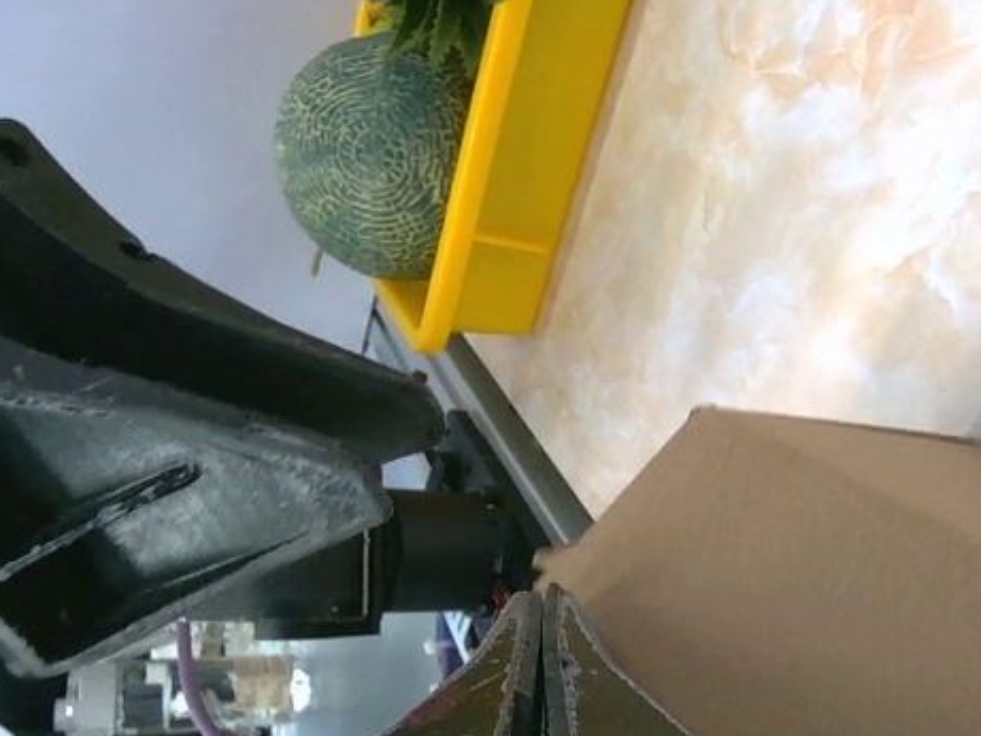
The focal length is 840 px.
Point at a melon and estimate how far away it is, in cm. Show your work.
Location: (369, 124)
Edge pixels: (341, 261), (389, 34)
Size in the image = √((389 − 341)² + (261 − 34)²) = 232 px
Real size ≈ 10.5 cm
Distance from the camera = focal length × real size / size in the image = 840 × 10.5 / 232 = 38.0 cm
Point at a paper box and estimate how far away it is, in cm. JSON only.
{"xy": [848, 603], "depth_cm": 11.9}
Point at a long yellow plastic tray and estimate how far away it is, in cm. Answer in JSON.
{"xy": [554, 39], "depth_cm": 34.8}
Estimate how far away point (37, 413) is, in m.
0.149
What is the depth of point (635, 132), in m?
0.356
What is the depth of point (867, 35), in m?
0.250
